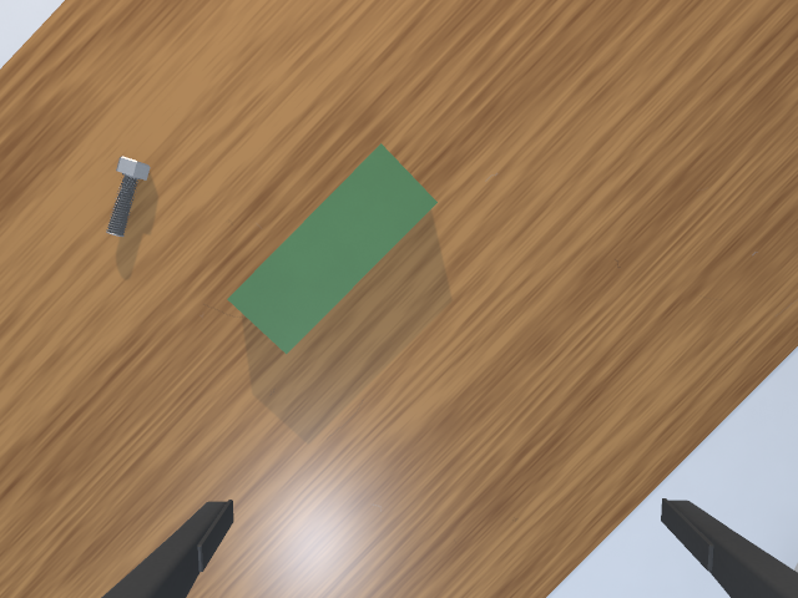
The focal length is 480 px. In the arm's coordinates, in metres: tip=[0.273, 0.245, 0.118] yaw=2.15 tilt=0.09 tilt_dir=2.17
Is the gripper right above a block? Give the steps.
Block: at (333, 249)
Going straight down, the gripper lands at: (399, 369)
Error right in the picture ≈ -0.032 m
Error up in the picture ≈ 0.064 m
Picture right, in the arm's axes = (cos(yaw), sin(yaw)) = (cos(2.15), sin(2.15)) = (-0.547, 0.837)
Picture up, in the arm's axes = (-sin(yaw), cos(yaw)) = (-0.837, -0.547)
Move = error right × picture right + error up × picture up = -0.032 × (-0.547, 0.837) + 0.064 × (-0.837, -0.547) = (-0.036, -0.062) m
New position = tip + move = (0.273, 0.245) + (-0.036, -0.062) = (0.237, 0.183) m
Distance to move = √((-0.036)² + (-0.062)²) = 0.072 m
Lined up (within 0.02 m)? 0.072 ≥ 0.02, so no
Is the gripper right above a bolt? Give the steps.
Bolt: at (126, 193)
Going straight down, the gripper lands at: (399, 369)
Error right in the picture ≈ -0.129 m
Error up in the picture ≈ 0.092 m
Picture right, in the arm's axes = (cos(yaw), sin(yaw)) = (cos(2.15), sin(2.15)) = (-0.547, 0.837)
Picture up, in the arm's axes = (-sin(yaw), cos(yaw)) = (-0.837, -0.547)
Move = error right × picture right + error up × picture up = -0.129 × (-0.547, 0.837) + 0.092 × (-0.837, -0.547) = (-0.006, -0.158) m
New position = tip + move = (0.273, 0.245) + (-0.006, -0.158) = (0.267, 0.087) m
Distance to move = √((-0.006)² + (-0.158)²) = 0.158 m
Lined up (within 0.02 m)? 0.158 ≥ 0.02, so no
